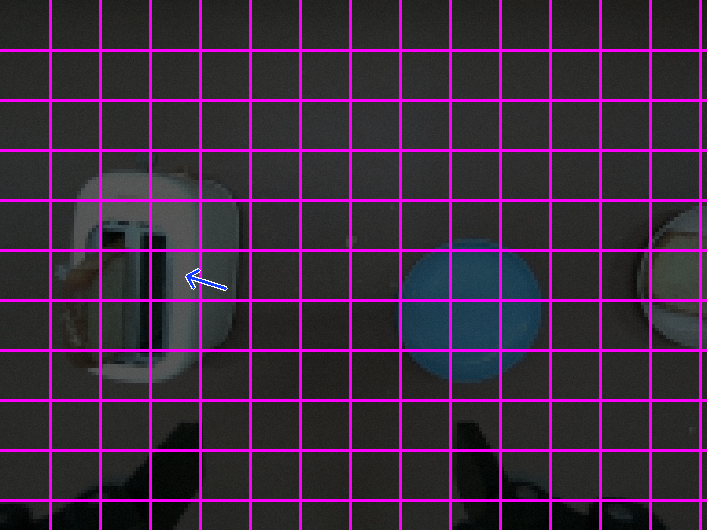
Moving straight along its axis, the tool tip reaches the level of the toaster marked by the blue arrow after 27.6 centimetres.
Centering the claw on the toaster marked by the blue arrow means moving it 16.4 centimetres left and 3.1 centimetres up.
